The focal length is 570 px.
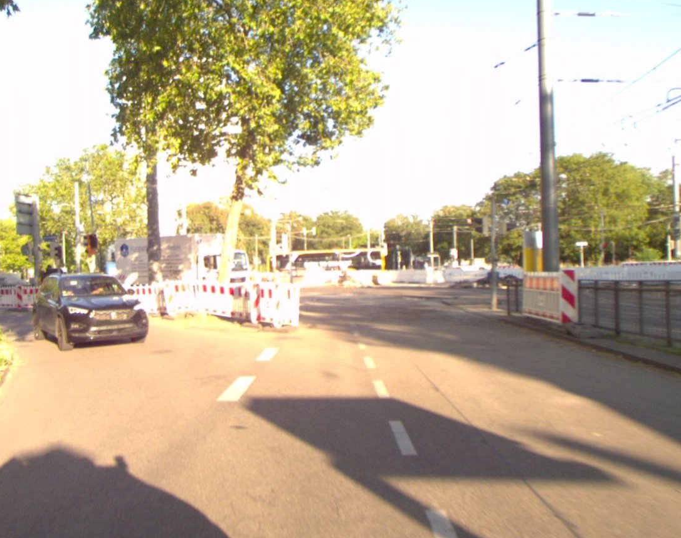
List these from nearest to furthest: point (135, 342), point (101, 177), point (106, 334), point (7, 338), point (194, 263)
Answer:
point (106, 334) → point (135, 342) → point (7, 338) → point (194, 263) → point (101, 177)

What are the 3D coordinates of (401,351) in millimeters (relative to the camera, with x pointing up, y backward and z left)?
(-1510, -10747, -980)

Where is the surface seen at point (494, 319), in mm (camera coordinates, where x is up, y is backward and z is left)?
(-1315, -15707, -3775)

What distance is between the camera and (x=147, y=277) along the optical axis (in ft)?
96.0

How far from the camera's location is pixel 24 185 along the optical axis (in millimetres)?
63309

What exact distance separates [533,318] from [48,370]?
9955 mm

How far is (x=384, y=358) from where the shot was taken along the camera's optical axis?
32.9 ft

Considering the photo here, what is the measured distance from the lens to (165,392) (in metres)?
7.61

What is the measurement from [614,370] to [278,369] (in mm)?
4730

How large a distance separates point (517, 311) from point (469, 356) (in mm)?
5875

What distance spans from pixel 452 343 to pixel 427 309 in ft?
27.5

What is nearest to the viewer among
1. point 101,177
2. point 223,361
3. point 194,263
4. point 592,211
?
point 223,361

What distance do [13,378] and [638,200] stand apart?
279 ft

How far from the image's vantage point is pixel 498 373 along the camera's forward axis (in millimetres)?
8581

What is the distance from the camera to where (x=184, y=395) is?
7.37m

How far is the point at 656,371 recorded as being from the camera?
8.11 metres

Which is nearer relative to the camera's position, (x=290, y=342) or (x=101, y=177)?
(x=290, y=342)

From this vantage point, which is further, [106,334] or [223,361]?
[106,334]

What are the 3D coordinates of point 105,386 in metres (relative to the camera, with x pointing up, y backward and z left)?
(-1.76, -8.03, 3.54)

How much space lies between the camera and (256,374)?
28.8 feet

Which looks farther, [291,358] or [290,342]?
[290,342]

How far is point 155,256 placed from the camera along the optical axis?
87.1 ft

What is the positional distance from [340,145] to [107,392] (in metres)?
16.2
